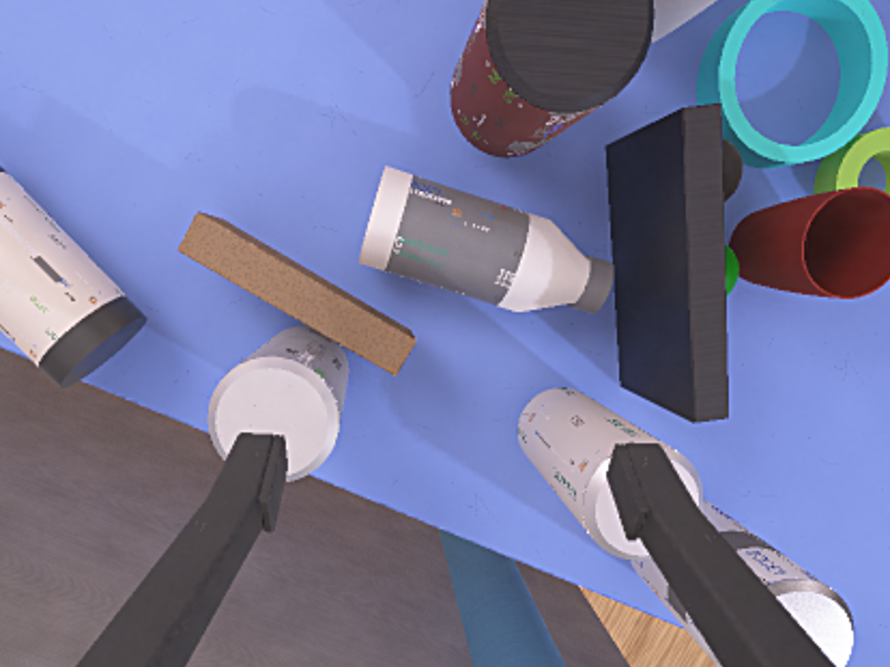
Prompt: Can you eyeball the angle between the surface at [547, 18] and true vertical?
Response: 90 deg

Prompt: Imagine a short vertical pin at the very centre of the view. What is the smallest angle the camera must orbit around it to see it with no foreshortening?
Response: 81 deg

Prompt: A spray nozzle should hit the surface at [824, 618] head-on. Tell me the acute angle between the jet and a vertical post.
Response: 0 deg

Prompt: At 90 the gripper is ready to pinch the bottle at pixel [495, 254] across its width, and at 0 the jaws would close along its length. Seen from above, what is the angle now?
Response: 16 deg

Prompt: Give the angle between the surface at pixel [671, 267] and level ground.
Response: 90 deg

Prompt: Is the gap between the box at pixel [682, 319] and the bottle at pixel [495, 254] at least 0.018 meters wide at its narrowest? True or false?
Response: false

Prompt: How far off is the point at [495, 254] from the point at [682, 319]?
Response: 0.096 meters

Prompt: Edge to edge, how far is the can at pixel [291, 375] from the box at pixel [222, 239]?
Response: 0.004 meters

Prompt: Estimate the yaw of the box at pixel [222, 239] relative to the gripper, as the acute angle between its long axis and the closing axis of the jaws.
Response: 29 deg

